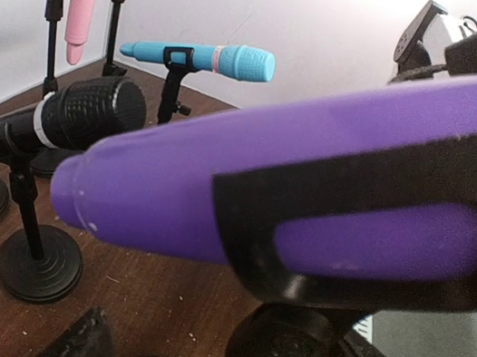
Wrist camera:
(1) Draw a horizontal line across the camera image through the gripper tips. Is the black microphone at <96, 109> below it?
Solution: no
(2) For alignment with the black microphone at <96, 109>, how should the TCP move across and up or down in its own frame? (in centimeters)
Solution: 6.3 cm to the left / 5.1 cm up
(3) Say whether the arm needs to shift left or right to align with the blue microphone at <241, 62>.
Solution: right
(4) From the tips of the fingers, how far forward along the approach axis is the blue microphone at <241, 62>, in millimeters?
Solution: approximately 294 mm
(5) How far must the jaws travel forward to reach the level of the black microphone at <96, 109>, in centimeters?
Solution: approximately 9.2 cm
